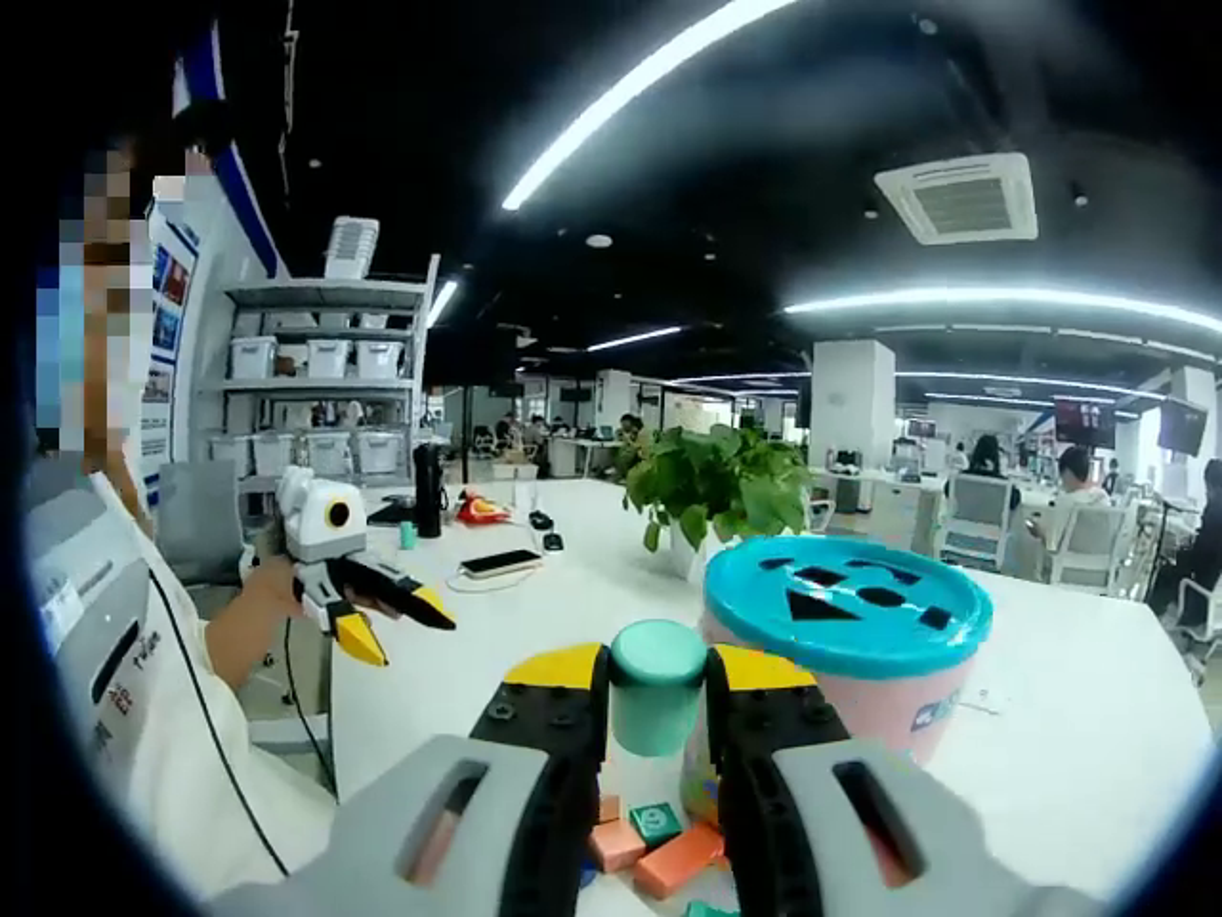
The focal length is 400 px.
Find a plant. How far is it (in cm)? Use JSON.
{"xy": [716, 490], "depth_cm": 67.0}
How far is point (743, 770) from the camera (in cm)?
5.5
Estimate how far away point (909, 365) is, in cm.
514.4
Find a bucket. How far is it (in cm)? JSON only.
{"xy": [844, 639], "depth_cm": 16.3}
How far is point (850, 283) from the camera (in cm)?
335.3
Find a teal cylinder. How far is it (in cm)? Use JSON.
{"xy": [657, 684], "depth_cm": 10.2}
